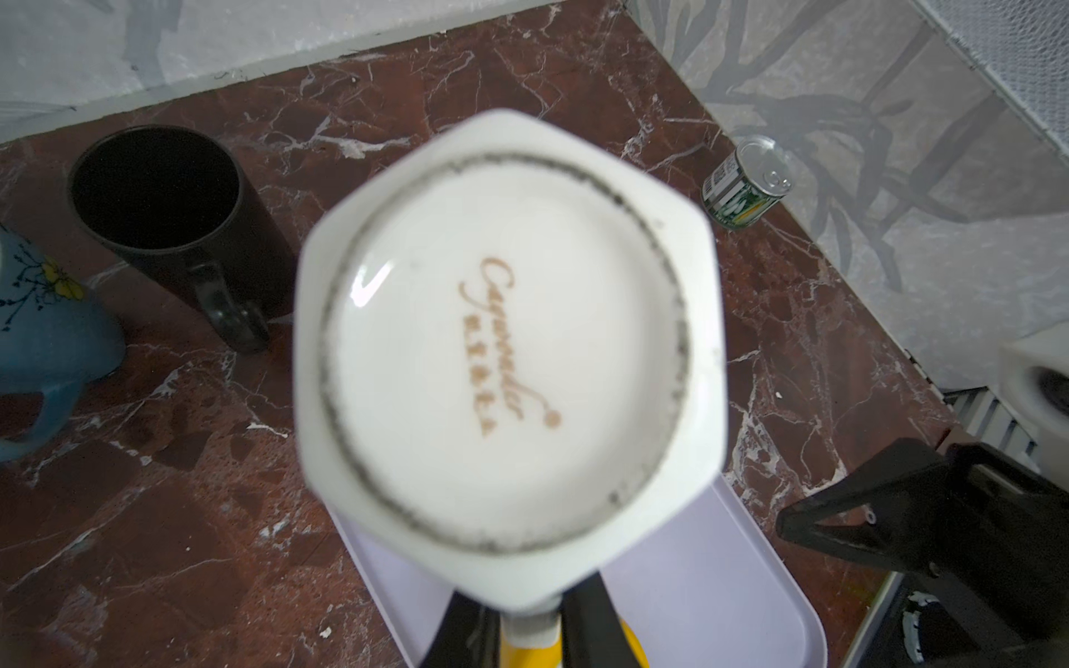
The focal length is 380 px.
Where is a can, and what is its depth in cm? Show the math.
Position in the image: (748, 184)
Edges: (724, 160), (770, 206)
Apparent size = sqrt((770 - 724)^2 + (206 - 160)^2) = 65 px
Physical size ≈ 6.8 cm
Distance from the camera = focal length * physical size / apparent size = 380 * 6.8 / 65 = 39.8 cm
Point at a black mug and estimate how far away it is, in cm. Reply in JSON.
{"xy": [161, 193], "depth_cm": 24.1}
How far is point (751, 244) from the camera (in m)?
0.451
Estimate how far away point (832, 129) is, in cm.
47.4
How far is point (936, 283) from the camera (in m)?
0.464
